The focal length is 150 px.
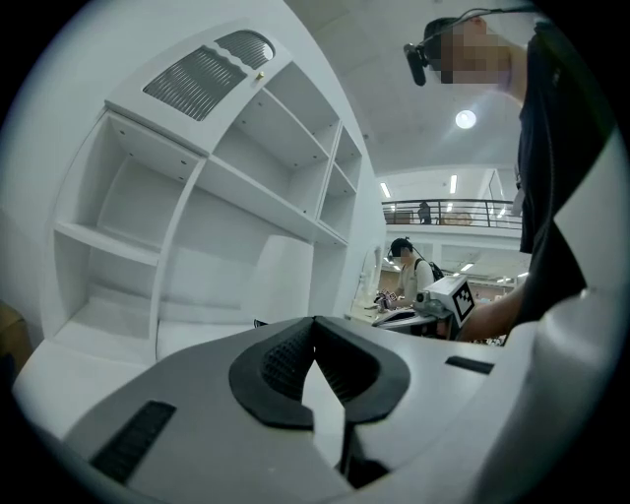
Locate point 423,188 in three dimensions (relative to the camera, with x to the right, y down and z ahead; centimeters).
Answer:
(317.7, -178.9, 357.1)

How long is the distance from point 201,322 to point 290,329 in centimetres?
60.0

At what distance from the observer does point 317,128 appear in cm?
70.3

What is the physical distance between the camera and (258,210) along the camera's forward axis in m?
0.558

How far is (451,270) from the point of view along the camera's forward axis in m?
2.895

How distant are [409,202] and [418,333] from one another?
467.8 centimetres

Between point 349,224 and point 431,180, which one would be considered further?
point 431,180

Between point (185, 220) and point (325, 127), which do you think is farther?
point (325, 127)

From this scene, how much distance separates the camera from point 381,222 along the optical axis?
215.9 centimetres

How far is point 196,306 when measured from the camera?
45.0 centimetres

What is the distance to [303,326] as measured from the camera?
0.095m

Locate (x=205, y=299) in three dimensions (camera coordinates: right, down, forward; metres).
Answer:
(-0.422, 0.193, 0.483)

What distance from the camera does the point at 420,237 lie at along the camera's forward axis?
3.370 meters

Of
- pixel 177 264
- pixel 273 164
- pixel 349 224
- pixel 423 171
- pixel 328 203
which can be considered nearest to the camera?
pixel 177 264

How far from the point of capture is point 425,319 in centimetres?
19.5

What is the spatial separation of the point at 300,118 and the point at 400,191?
4.394 metres

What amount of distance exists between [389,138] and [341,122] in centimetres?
362.0

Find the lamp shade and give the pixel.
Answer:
(280, 281)
